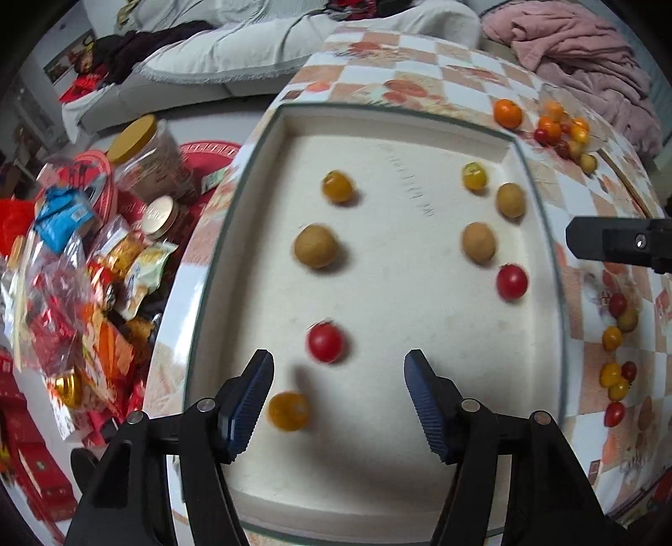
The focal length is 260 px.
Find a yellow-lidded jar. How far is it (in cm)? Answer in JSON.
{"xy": [143, 156], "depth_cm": 28.0}
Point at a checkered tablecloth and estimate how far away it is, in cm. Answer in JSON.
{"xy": [424, 84], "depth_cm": 23.8}
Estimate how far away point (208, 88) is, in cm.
80.9
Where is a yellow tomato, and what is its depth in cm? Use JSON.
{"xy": [289, 410], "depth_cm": 11.5}
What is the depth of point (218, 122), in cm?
103.2
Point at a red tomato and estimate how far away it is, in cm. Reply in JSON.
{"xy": [326, 342], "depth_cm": 12.6}
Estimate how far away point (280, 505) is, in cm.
11.0
